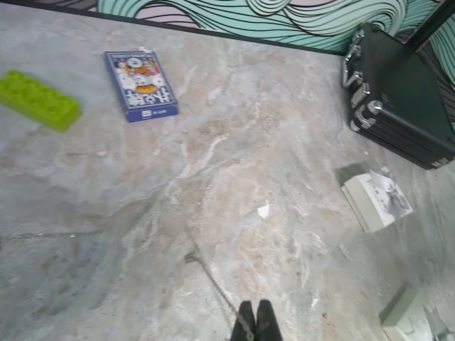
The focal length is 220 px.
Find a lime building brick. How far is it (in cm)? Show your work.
Pixel: (35, 99)
Endpoints: (27, 117), (44, 83)
Apparent size = sqrt((44 - 27)^2 + (117 - 83)^2) = 38 px
True size: about 3.6 cm
Depth = focal length * true size / apparent size = 220 * 3.6 / 38 = 20.8 cm
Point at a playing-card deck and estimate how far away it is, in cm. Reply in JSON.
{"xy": [142, 87], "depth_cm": 27.1}
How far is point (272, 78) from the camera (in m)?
0.403
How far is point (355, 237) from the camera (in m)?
0.316
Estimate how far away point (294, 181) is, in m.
0.319
